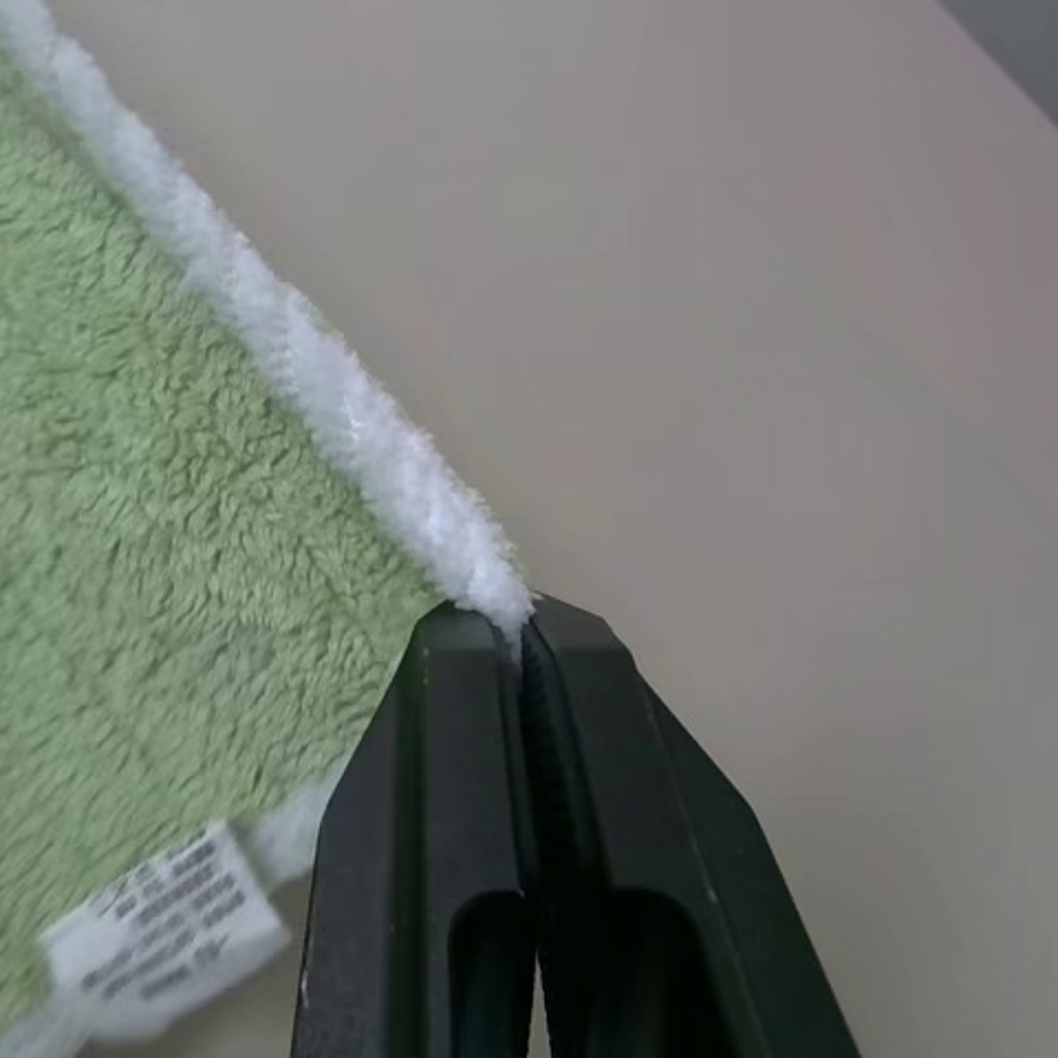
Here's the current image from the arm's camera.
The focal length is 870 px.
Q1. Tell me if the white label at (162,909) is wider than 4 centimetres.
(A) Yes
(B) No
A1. (B)

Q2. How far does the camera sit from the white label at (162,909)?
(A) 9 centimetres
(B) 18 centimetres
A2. (A)

